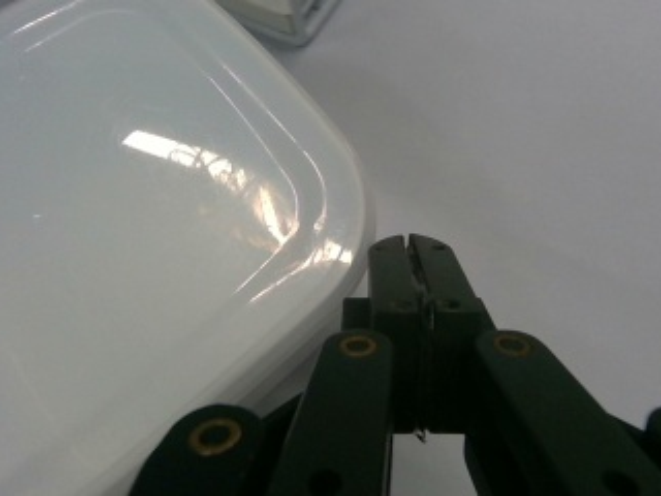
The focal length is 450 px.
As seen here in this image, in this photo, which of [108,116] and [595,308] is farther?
[108,116]

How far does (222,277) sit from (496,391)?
0.11 m

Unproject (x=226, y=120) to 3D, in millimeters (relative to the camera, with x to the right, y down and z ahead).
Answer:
(-39, -48, 174)

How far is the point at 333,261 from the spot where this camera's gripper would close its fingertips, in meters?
0.04

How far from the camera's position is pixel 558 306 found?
150mm

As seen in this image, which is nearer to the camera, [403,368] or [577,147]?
[403,368]

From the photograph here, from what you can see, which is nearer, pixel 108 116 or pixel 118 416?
pixel 118 416

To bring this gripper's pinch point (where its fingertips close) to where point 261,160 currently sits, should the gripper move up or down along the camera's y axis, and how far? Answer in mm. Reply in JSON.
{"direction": "up", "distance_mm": 41}

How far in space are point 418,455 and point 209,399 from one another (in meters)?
0.07

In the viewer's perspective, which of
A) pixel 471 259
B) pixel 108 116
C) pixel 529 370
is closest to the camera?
pixel 529 370

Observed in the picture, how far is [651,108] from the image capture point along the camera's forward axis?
0.545 feet

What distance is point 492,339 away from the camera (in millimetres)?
71

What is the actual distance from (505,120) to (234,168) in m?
0.10

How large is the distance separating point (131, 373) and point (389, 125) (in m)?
0.12

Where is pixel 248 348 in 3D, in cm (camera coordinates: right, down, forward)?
(-2.4, 3.0, 13.5)

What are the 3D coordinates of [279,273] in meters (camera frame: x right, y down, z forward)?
(-0.016, 0.008, 0.145)

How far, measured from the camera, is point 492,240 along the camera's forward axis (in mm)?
158

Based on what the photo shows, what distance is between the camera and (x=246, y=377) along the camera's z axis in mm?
132

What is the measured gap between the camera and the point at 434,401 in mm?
78

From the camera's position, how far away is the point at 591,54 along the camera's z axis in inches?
6.92

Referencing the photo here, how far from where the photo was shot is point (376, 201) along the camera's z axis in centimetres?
16.5

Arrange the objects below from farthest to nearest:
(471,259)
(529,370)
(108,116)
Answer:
(108,116), (471,259), (529,370)

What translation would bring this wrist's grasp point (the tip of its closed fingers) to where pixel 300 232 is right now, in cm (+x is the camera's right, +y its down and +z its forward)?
(-2.8, -1.4, 4.1)

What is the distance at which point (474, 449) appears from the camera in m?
0.07

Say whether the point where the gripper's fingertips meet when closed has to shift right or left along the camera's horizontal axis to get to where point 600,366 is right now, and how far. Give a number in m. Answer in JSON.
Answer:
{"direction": "right", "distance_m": 0.072}

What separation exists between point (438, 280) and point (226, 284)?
8.1 centimetres

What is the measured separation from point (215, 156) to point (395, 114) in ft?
0.23
